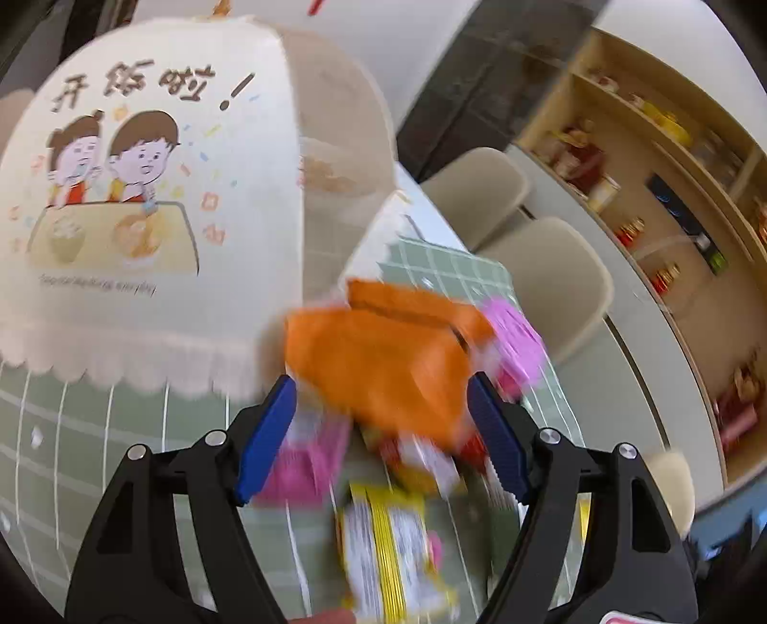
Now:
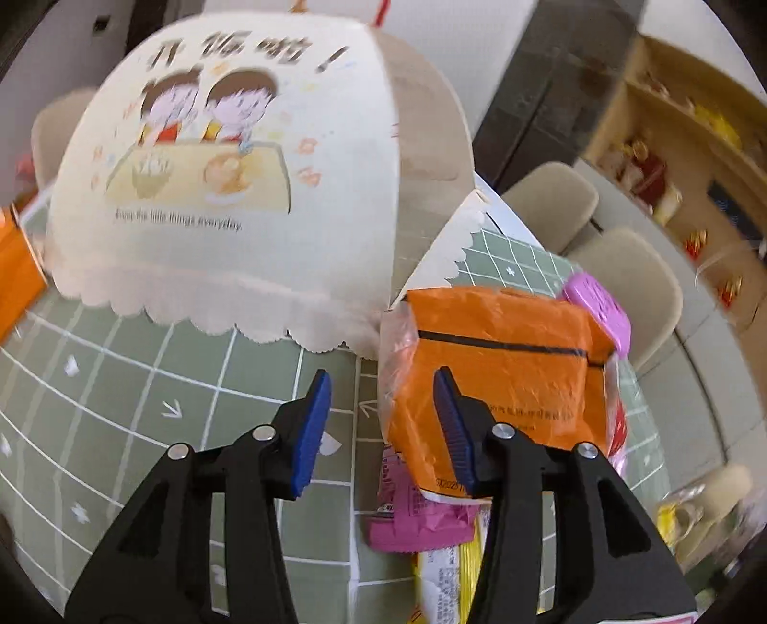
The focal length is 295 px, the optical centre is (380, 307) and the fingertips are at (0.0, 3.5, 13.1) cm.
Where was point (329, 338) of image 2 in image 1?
[249, 384]
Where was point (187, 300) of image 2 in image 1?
[120, 360]
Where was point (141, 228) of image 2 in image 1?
[66, 293]
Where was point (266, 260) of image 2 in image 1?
[183, 318]
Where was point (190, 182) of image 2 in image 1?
[102, 247]
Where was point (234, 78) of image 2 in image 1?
[134, 126]
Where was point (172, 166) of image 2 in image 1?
[84, 230]
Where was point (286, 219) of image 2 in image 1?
[196, 279]
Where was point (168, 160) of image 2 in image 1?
[79, 223]
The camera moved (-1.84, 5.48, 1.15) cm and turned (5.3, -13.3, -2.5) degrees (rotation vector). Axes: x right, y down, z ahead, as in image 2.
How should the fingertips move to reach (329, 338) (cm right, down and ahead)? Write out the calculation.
Same point in image 1: (249, 384)
Lens distortion: too large to triangulate
Estimated depth ≈ 20.8 cm
Right of the camera = (x - centre x) * depth / focal length = (329 - 380) * 20.8 / 295 = -3.6 cm
Down from the camera = (y - centre y) * depth / focal length = (338 - 307) * 20.8 / 295 = 2.2 cm
Offset = (right, down, depth) - fingertips = (-3.6, 2.2, 20.8) - (0.0, 3.5, 13.1) = (-3.6, -1.3, 7.7) cm
If I closed now, would that point be between the fingertips? no
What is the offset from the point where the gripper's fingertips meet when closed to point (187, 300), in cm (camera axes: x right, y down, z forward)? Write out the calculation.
Same point in image 1: (120, 360)
Lens distortion: too large to triangulate
Estimated depth ≈ 18.4 cm
Right of the camera ≈ -14.2 cm
Down from the camera ≈ -0.5 cm
Offset = (right, down, depth) - fingertips = (-14.2, -0.5, 18.4) - (0.0, 3.5, 13.1) = (-14.2, -4.0, 5.3) cm
If I closed now, would that point be between the fingertips? no
